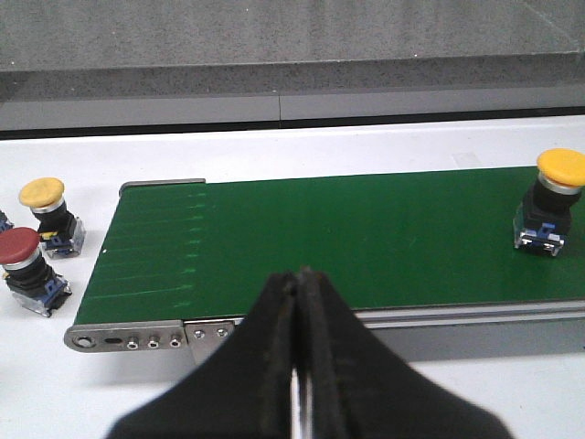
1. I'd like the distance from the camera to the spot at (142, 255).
0.352 m
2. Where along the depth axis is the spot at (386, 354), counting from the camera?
0.077 m
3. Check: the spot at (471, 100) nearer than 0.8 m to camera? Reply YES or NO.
YES
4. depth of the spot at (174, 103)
0.583 m
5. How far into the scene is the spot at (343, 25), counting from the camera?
0.631 m
